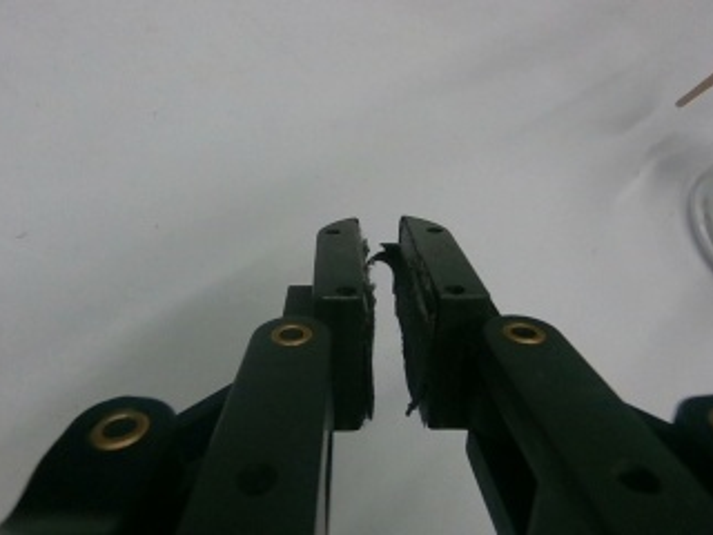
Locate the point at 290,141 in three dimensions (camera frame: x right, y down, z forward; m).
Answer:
(-0.024, -0.045, 0.174)

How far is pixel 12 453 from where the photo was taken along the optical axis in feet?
0.363

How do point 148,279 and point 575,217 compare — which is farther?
point 575,217

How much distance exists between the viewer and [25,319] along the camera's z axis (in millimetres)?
124

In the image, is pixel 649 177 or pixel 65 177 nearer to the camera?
pixel 65 177

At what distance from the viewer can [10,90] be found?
15.2cm

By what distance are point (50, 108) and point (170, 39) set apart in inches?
2.06

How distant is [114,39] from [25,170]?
64mm

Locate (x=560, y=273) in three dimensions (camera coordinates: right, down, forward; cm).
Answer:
(7.6, 0.2, 18.2)

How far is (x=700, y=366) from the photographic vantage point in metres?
0.182

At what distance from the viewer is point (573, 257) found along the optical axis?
0.188 metres

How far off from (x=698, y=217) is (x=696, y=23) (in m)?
0.159

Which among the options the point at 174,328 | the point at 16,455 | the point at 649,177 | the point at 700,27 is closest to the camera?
the point at 16,455

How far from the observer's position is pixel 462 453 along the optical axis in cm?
14.2

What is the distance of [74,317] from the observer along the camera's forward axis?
0.419ft

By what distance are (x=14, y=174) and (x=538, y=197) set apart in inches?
7.22

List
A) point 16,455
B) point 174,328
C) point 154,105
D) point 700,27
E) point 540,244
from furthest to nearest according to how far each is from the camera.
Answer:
1. point 700,27
2. point 540,244
3. point 154,105
4. point 174,328
5. point 16,455

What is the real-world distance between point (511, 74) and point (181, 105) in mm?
150

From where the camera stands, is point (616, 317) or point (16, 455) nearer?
point (16, 455)

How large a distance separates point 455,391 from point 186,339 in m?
0.085

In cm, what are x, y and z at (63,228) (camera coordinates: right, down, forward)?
(-8.5, -1.1, 13.7)

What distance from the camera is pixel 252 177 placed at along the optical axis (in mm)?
163

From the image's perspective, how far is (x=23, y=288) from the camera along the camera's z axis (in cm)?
12.7
